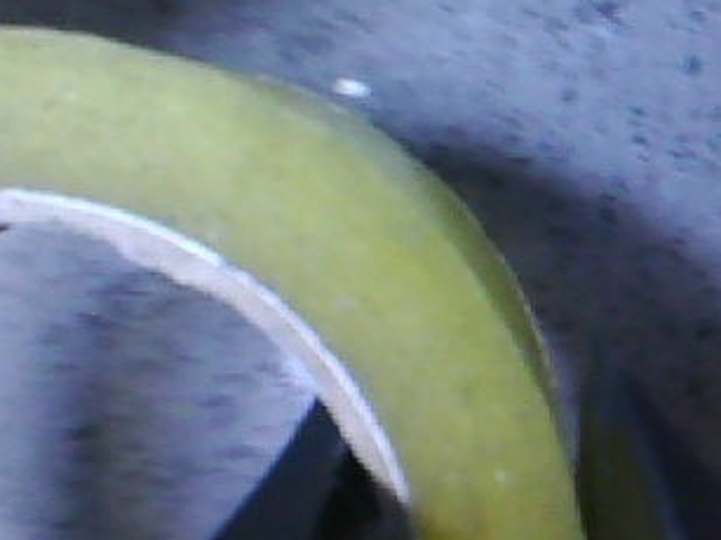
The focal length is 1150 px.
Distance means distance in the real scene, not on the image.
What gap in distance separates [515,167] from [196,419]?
7.0 cm

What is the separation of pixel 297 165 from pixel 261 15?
123mm

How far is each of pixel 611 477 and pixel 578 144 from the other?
0.10 meters

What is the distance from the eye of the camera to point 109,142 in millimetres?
88

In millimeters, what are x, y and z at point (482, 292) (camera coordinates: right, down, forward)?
(10, 2, 97)

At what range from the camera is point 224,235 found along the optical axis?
88 mm

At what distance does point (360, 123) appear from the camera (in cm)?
11.5

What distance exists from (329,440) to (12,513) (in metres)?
0.13

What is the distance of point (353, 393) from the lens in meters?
0.09

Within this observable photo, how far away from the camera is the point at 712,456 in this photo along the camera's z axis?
185 mm

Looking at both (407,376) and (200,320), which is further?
(200,320)

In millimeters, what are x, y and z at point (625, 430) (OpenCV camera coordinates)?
(23, 14, 99)

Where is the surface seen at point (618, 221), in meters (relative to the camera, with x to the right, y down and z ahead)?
(0.043, -0.008, 0.190)

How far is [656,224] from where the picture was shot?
0.19 m

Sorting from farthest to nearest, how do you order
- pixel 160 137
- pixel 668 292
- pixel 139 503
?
pixel 139 503, pixel 668 292, pixel 160 137

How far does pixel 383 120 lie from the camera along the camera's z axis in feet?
0.66

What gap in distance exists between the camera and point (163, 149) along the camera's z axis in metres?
0.09

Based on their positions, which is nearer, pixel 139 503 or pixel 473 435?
pixel 473 435

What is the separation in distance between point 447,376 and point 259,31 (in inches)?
5.02

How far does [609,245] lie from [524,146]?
0.072ft

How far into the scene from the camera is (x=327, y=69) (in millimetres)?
203

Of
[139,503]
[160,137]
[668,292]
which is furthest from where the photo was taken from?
[139,503]

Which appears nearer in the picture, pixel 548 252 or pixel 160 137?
pixel 160 137
